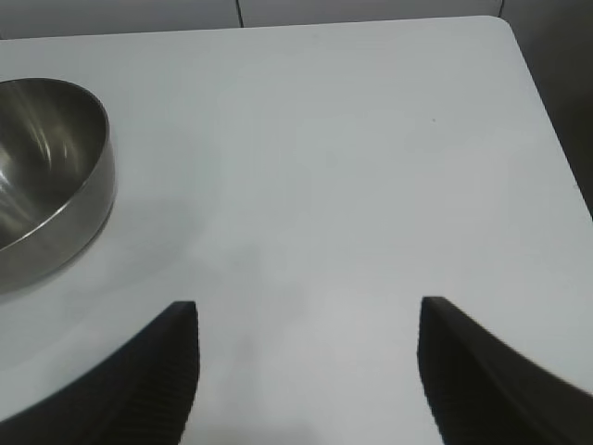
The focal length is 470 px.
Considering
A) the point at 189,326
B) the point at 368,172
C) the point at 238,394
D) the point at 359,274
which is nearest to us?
the point at 189,326

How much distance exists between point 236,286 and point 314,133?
0.631 ft

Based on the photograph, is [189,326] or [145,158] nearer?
[189,326]

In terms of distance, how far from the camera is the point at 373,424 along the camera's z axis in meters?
0.29

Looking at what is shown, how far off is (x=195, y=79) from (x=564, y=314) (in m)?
0.44

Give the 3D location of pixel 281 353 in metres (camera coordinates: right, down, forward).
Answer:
(-0.013, 0.097, 0.327)

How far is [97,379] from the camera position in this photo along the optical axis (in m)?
0.08

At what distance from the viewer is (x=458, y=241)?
384 millimetres

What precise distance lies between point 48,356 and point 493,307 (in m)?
0.32

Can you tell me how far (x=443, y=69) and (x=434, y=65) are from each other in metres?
0.01

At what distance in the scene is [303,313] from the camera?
34.6 centimetres

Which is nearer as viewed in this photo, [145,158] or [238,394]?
[238,394]

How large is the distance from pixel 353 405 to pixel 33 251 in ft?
0.77

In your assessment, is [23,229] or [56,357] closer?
[56,357]

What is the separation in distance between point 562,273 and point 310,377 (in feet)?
0.68

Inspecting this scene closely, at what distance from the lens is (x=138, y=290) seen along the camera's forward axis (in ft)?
1.20

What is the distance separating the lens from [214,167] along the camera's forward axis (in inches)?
17.90

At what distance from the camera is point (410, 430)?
0.954 ft

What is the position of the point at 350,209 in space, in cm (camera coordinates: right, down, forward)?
(4.4, -0.2, 41.2)

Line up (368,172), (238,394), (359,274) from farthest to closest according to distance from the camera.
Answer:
(368,172) > (359,274) > (238,394)

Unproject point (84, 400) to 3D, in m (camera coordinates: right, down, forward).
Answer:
(-0.034, 0.030, 0.076)

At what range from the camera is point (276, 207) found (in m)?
0.42

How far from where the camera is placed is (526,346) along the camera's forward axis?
12.74 inches
